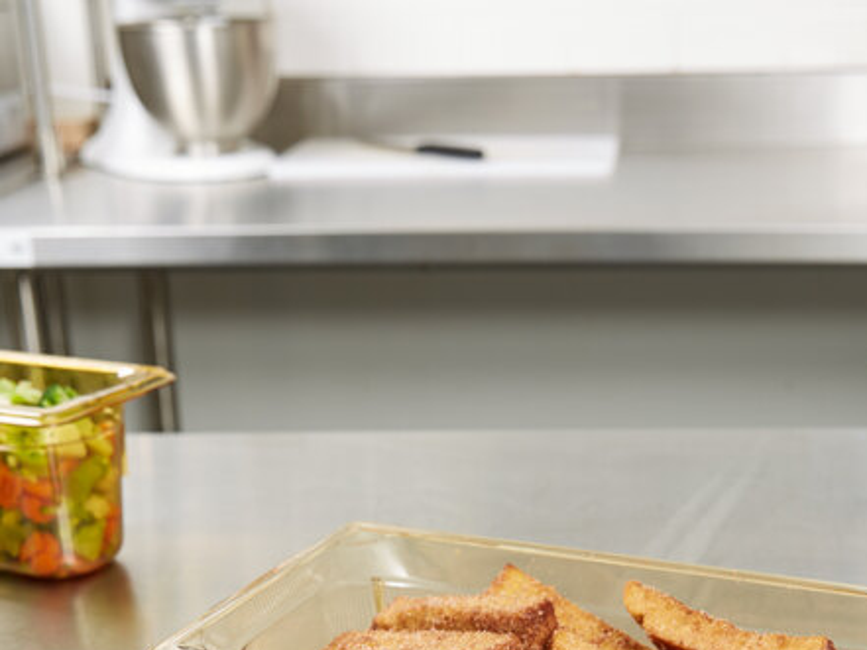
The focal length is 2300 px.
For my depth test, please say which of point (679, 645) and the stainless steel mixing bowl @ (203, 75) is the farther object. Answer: The stainless steel mixing bowl @ (203, 75)
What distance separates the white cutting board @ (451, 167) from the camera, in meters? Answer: 2.98 metres
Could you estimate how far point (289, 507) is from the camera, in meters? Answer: 1.94 metres
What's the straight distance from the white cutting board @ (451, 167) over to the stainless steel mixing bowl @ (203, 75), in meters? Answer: 0.33 metres
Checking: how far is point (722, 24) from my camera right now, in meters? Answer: 3.22 metres
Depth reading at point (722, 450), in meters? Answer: 2.05 metres
